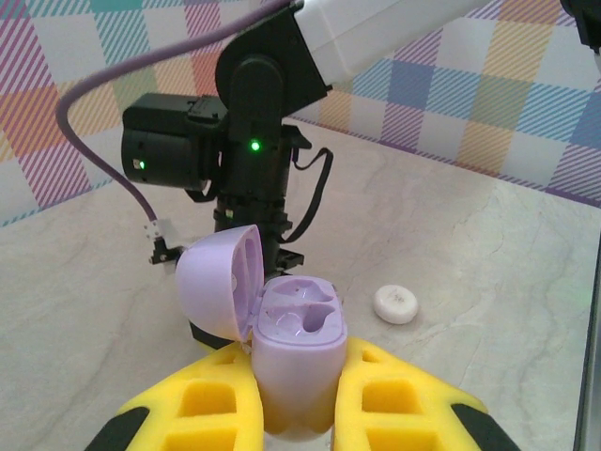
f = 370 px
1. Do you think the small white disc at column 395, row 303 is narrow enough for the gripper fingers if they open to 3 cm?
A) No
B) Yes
A
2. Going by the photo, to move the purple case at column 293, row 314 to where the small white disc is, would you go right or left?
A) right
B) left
A
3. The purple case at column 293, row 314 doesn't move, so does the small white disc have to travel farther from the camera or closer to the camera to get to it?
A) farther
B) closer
B
